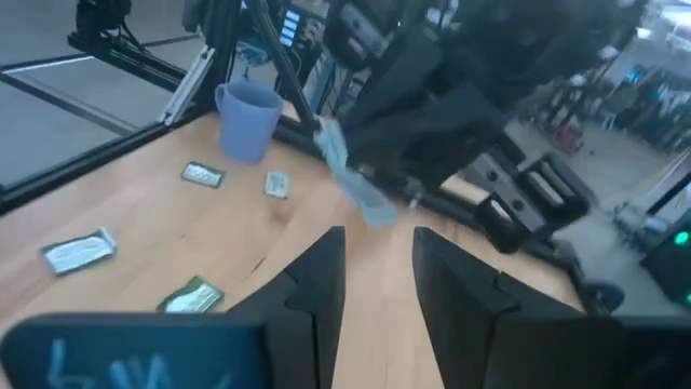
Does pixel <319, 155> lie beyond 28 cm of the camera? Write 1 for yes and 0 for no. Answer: 1
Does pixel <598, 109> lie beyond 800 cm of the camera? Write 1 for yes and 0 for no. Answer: 0
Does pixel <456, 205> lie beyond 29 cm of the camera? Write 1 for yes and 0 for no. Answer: 1
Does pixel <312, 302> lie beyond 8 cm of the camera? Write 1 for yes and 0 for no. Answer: 0
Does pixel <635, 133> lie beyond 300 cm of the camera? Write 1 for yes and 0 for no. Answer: 1
